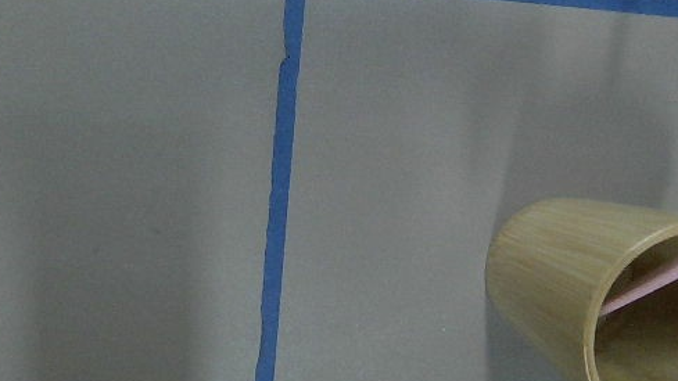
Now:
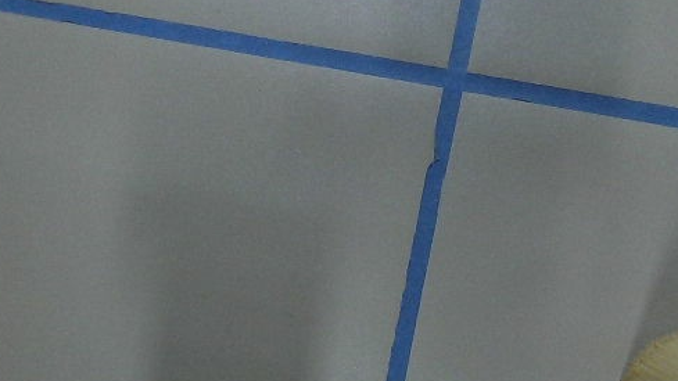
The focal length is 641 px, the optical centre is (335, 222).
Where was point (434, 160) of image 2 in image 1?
[286, 56]
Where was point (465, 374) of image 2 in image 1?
[339, 268]
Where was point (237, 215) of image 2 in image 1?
[89, 134]
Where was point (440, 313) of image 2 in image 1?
[308, 211]
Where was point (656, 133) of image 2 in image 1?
[500, 9]
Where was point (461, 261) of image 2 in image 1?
[323, 157]
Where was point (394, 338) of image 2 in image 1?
[266, 241]
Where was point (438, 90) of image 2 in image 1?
out of view
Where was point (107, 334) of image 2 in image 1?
out of view
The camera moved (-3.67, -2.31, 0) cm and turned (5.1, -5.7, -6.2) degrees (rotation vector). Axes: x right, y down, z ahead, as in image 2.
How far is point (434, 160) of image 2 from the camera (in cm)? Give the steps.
In image 1: (286, 56)
Lens distortion: small
Corrected for the turn = (286, 56) rotated by (-5.1, 5.7, 6.2) degrees = (365, 115)
Disparity in x = 365 - 434 = -69 px
Pixels from centre = 365 - 335 = 30 px
Depth = (focal length · move right - pixels from centre · move ahead) / disparity = (641 · (-3.67) - 30 · 0) / (-69) = (-2352.47 - 0) / (-69) = -2352.47 / (-69) = 34.1 cm
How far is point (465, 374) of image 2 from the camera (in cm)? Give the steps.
In image 1: (339, 268)
Lens distortion: small
Corrected for the turn = (339, 268) rotated by (-5.1, 5.7, 6.2) degrees = (395, 330)
Disparity in x = 395 - 465 = -70 px
Pixels from centre = 395 - 335 = 60 px
Depth = (focal length · move right - pixels from centre · move ahead) / disparity = (641 · (-3.67) - 60 · 0) / (-70) = (-2352.47 - 0) / (-70) = -2352.47 / (-70) = 33.6 cm
